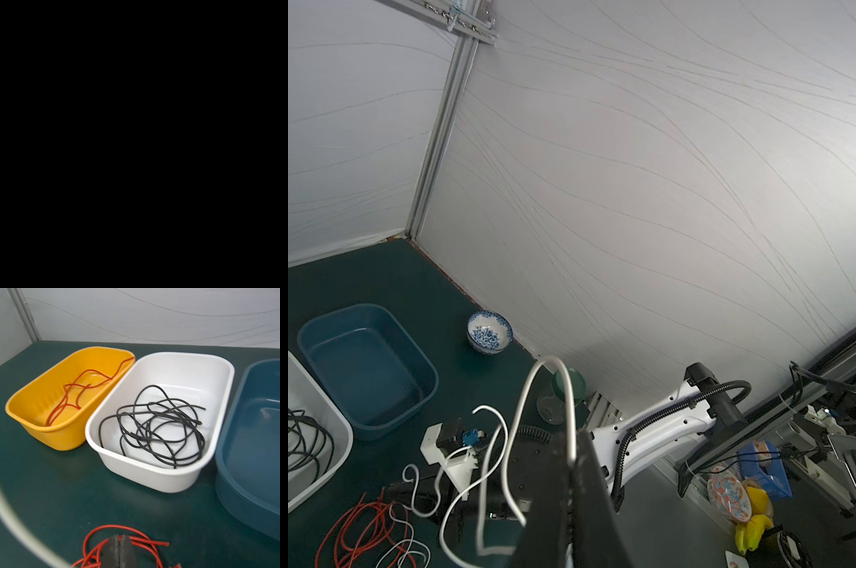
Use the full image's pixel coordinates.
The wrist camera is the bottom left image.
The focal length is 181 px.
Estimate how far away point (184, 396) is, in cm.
35.0
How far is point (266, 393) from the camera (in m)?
0.298
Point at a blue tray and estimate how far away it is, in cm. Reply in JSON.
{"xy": [271, 510], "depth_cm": 14.6}
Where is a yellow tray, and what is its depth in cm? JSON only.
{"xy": [62, 438], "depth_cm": 28.3}
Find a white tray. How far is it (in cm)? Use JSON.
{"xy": [145, 474], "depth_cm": 20.8}
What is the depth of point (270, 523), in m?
0.164
